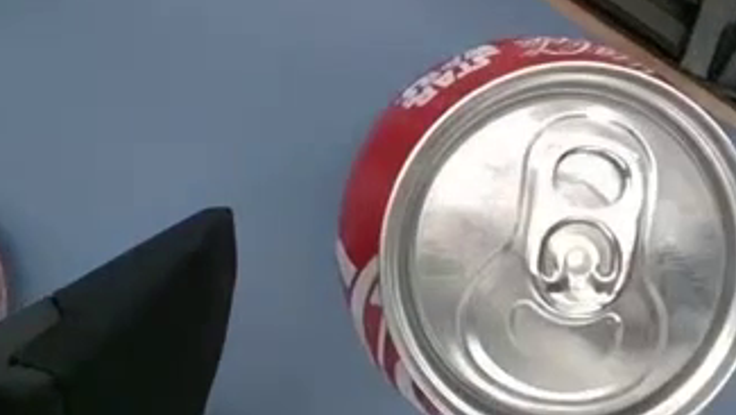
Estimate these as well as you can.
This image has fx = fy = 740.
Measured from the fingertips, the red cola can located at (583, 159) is 32 millimetres away.
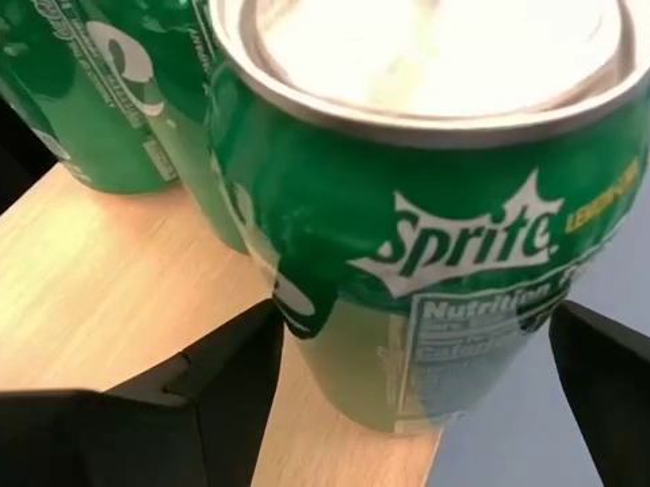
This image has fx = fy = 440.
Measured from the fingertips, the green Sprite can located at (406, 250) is 52 millimetres away.
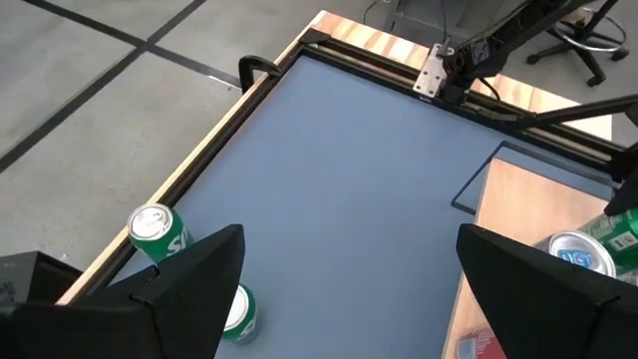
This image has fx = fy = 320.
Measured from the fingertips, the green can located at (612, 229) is 329 millimetres away.
